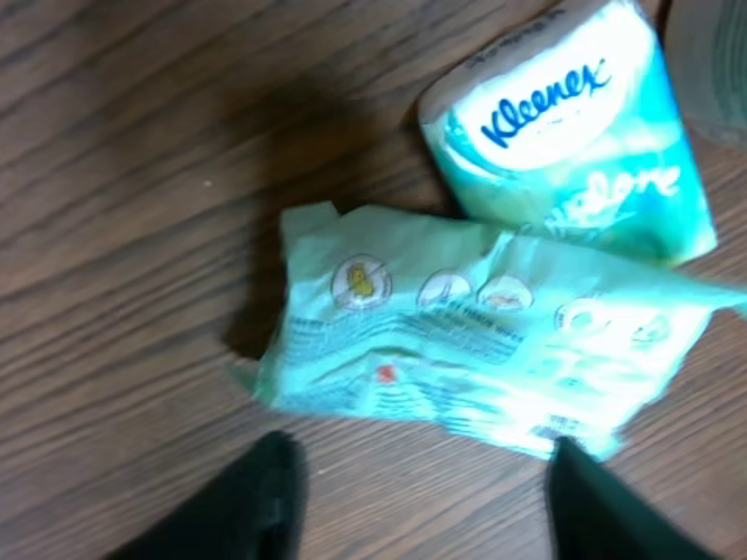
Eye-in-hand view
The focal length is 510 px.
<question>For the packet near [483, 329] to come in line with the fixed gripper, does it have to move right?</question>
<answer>No</answer>
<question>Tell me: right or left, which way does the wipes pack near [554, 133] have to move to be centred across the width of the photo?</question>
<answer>Left</answer>
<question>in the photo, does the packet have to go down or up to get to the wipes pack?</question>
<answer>Up</answer>
